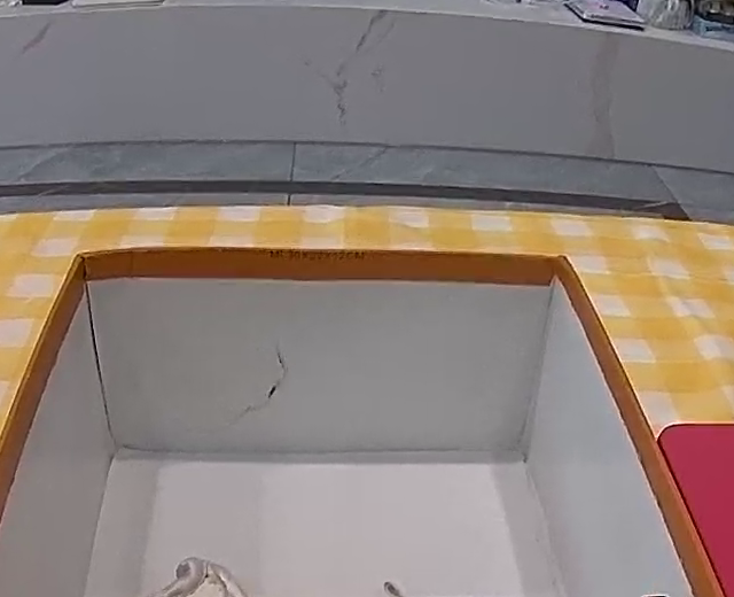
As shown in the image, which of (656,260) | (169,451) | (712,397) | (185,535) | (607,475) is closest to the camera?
(607,475)

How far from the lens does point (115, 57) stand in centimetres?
170.5

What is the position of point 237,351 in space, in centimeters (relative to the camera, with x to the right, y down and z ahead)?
(-5.8, 2.3, 38.4)

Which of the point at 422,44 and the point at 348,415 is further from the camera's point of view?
the point at 422,44

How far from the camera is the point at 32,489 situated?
279mm

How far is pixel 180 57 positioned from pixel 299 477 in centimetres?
148.6

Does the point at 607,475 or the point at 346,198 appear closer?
the point at 607,475

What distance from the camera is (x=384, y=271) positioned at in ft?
1.210

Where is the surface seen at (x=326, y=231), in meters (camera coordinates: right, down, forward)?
(-0.029, -0.048, 0.617)

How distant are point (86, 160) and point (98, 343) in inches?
58.50

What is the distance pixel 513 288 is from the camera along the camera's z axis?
37.5 cm

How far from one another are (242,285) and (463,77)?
4.902 ft

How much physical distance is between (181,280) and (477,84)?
4.955ft

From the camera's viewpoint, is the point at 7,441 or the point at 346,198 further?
the point at 346,198

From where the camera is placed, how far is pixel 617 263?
607 millimetres

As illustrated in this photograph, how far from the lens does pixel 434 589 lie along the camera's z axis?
350mm

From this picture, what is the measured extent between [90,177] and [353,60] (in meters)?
0.585

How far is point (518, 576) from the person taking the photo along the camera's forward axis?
35.6 centimetres

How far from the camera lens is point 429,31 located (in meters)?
1.714

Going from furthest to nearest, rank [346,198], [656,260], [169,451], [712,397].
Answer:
1. [346,198]
2. [656,260]
3. [712,397]
4. [169,451]

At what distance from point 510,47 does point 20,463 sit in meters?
1.630

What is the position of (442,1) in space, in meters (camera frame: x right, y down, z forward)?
(0.151, -0.646, 1.782)

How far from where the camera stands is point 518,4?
1812mm
